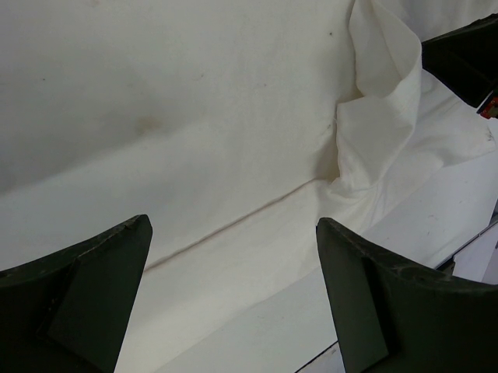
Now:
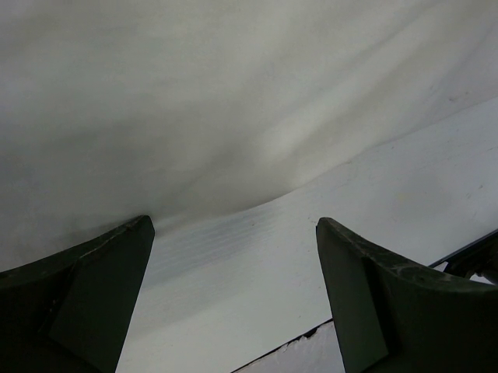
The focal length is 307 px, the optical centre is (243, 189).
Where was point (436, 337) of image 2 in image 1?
on the gripper
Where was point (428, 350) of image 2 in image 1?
on the gripper
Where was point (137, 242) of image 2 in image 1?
on the gripper
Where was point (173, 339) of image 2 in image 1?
out of view
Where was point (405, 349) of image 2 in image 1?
on the gripper
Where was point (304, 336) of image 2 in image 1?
out of view
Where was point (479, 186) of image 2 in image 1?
hidden
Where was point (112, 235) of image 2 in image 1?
on the gripper
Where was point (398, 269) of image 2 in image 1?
on the gripper
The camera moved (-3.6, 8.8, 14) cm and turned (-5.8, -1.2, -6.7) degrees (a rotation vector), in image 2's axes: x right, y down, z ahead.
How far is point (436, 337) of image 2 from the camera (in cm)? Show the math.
In image 1: it moves with the camera, so can't triangulate
Depth ≈ 5.8 cm
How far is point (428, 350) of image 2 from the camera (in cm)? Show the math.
In image 1: it moves with the camera, so can't triangulate
Depth ≈ 6.2 cm
